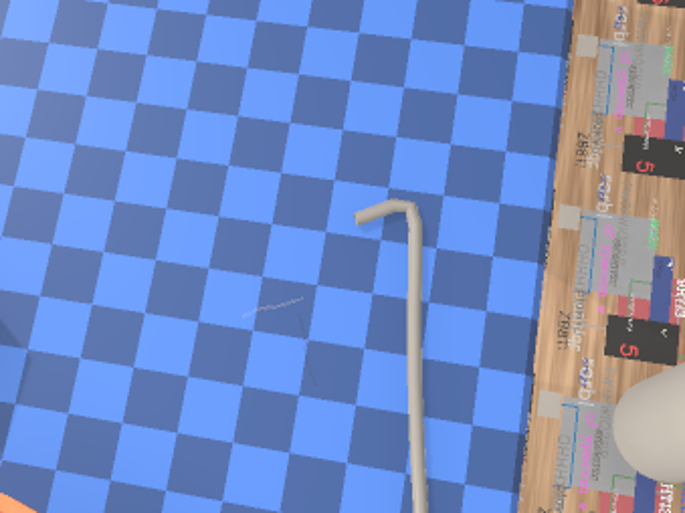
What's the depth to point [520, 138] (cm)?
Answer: approximately 25.8 cm
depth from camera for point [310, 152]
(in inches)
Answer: approximately 10.1 in
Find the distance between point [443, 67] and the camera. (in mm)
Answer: approximately 262 mm
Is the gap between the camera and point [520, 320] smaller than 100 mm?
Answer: nope
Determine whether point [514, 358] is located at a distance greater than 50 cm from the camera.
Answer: nope
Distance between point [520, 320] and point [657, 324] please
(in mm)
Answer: approximately 738 mm
